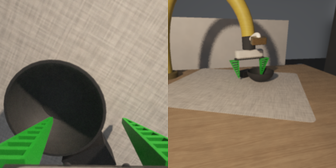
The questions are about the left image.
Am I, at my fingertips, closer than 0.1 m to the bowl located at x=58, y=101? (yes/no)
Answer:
yes
